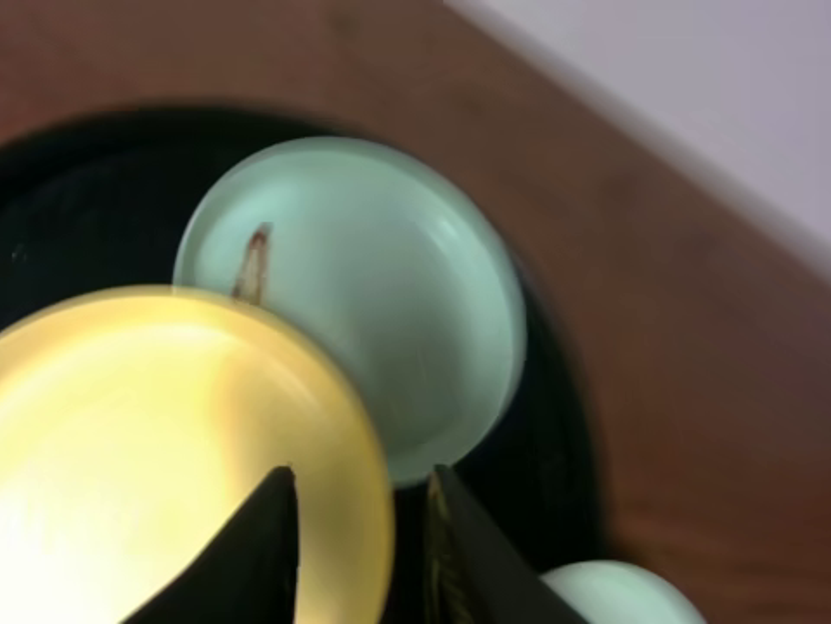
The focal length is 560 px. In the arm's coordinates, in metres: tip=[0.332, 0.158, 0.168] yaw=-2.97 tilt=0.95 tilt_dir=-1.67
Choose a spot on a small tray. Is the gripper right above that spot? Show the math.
Small tray: at (54, 224)
Where the gripper would land: (215, 564)
Offset right in the image ≈ -0.092 m
Offset up in the image ≈ 0.140 m
Image right, in the arm's axes = (cos(yaw), sin(yaw)) = (cos(-2.97), sin(-2.97)) = (-0.985, -0.171)
Image up, in the arm's axes = (-sin(yaw), cos(yaw)) = (0.171, -0.985)
Move = offset right × image right + offset up × image up = -0.092 × (-0.985, -0.171) + 0.140 × (0.171, -0.985) = (0.115, -0.122) m
Goal = tip + move = (0.332, 0.158) + (0.115, -0.122) = (0.447, 0.036) m
Length of the move = √(0.115² + (-0.122)²) = 0.168 m
Lined up (within 0.02 m)? 0.168 ≥ 0.02, so no
